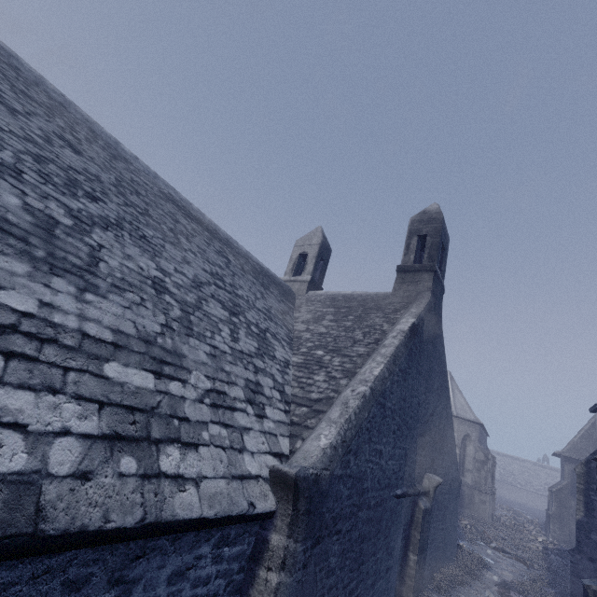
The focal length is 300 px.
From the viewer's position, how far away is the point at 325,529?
3.92 m

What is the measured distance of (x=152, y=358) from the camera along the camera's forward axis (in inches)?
136

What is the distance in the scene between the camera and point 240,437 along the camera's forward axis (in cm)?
377

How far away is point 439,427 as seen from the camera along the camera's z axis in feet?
35.0

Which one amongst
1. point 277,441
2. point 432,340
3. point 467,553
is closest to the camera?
point 277,441

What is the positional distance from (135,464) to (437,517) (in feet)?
39.4

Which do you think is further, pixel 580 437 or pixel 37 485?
pixel 580 437

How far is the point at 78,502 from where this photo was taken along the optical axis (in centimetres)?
196

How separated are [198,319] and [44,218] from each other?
7.65ft

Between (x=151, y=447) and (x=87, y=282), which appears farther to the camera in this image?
(x=87, y=282)

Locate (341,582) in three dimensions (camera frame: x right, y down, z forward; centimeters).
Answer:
(65, 427, 449)

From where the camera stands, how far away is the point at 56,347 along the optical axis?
8.49 feet

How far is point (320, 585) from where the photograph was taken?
389cm

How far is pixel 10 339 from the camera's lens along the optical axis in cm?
233

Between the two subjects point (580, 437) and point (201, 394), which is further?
point (580, 437)

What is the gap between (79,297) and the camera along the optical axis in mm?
3186

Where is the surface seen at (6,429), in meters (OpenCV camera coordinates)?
(-1.89, 0.85, 1.93)

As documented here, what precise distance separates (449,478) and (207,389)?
1205cm

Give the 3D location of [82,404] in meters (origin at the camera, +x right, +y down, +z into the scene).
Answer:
(-1.76, 0.87, 2.44)

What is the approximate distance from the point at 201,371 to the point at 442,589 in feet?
37.2

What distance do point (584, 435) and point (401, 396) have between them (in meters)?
33.1

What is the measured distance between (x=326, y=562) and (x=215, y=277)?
5455 mm

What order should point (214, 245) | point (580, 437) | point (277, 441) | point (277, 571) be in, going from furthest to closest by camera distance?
point (580, 437) > point (214, 245) > point (277, 441) > point (277, 571)
